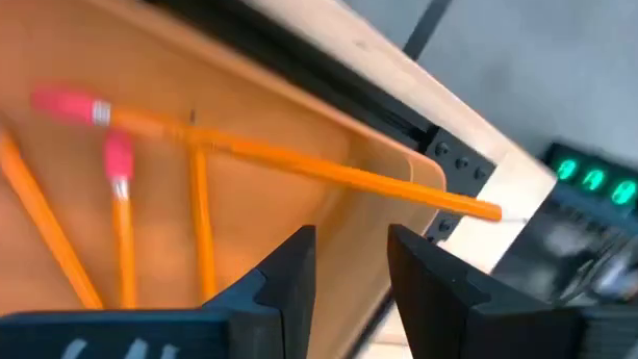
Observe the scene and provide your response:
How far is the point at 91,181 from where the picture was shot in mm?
152

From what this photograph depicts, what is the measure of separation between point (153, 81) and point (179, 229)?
0.245ft

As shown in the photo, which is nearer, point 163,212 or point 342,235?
point 163,212

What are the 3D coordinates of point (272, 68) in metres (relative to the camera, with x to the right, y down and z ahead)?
(-0.022, -0.052, 0.158)

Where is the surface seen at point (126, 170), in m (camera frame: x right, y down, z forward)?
(-0.083, -0.004, 0.147)

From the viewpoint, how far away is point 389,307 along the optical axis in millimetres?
247

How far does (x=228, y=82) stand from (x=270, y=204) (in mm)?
69

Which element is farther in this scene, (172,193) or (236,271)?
(236,271)

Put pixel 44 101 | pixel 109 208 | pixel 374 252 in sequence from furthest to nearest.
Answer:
pixel 374 252
pixel 109 208
pixel 44 101

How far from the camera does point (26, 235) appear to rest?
5.98 inches

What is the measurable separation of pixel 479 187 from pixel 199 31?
0.605 ft

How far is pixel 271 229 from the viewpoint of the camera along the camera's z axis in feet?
0.646

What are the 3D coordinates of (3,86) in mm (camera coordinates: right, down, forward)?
(-118, -34, 128)

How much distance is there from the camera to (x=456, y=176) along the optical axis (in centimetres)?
20.5

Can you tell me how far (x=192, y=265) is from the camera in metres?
0.187

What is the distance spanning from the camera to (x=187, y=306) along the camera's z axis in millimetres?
197

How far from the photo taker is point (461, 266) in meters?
0.075

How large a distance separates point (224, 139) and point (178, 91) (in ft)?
0.098

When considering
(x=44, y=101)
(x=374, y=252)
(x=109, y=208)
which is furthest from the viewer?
(x=374, y=252)

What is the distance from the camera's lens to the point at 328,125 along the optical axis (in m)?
0.183

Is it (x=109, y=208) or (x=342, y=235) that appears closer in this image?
(x=109, y=208)

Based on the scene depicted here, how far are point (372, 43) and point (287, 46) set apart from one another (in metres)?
0.049

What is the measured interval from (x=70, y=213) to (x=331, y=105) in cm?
13.1
